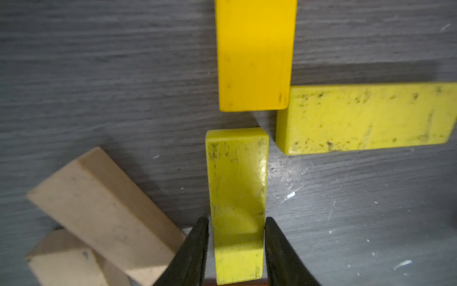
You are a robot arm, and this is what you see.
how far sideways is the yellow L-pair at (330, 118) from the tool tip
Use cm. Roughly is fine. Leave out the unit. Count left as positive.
-4
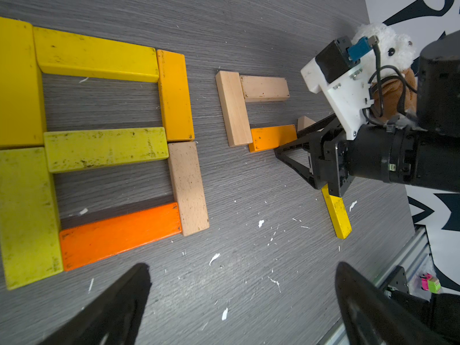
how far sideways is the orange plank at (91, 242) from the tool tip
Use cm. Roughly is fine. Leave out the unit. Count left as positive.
+12
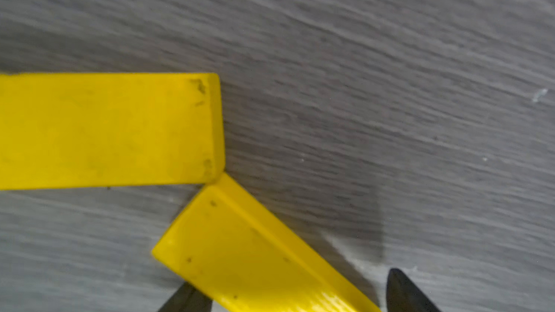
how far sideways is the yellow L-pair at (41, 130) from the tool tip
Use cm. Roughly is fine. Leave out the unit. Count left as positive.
+6
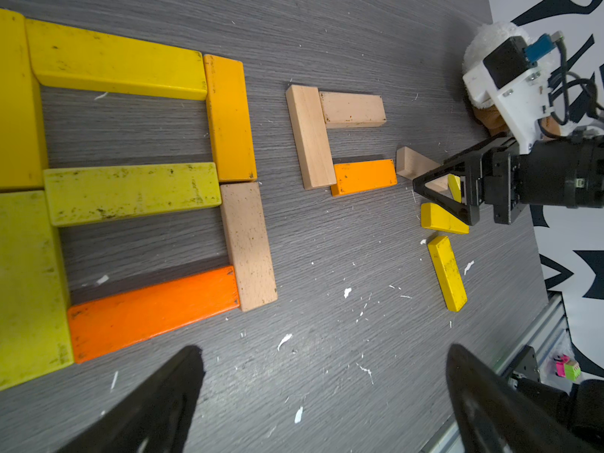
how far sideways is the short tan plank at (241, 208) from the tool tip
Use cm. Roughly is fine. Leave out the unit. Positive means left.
+6
